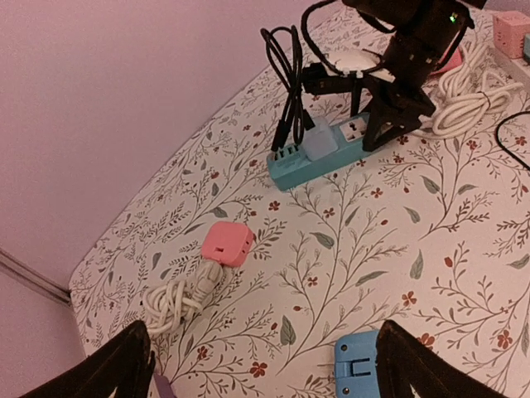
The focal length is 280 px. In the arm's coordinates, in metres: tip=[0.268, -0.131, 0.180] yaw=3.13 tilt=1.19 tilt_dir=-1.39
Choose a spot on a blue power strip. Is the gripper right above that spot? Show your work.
Blue power strip: pixel (291, 169)
Where the gripper would land: (343, 369)
Error right in the picture ≈ -0.030 m
Error up in the picture ≈ 0.244 m
Picture right, in the arm's axes = (cos(yaw), sin(yaw)) = (cos(3.13), sin(3.13)) = (-1.000, 0.012)
Picture up, in the arm's axes = (-sin(yaw), cos(yaw)) = (-0.012, -1.000)
Move = error right · picture right + error up · picture up = -0.030 · (-1.000, 0.012) + 0.244 · (-0.012, -1.000) = (0.027, -0.244) m
New position = tip + move = (0.268, -0.131) + (0.027, -0.244) = (0.295, -0.375) m
Distance to move = √(0.027² + (-0.244)²) = 0.245 m
Lined up (within 0.02 m)? 0.245 ≥ 0.02, so no
